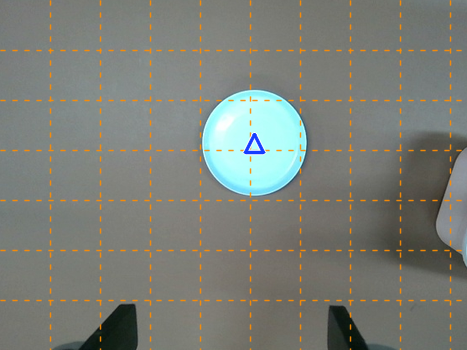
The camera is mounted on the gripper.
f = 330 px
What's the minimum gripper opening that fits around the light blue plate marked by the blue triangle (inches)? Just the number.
7.3
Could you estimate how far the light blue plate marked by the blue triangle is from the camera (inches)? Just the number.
23.1
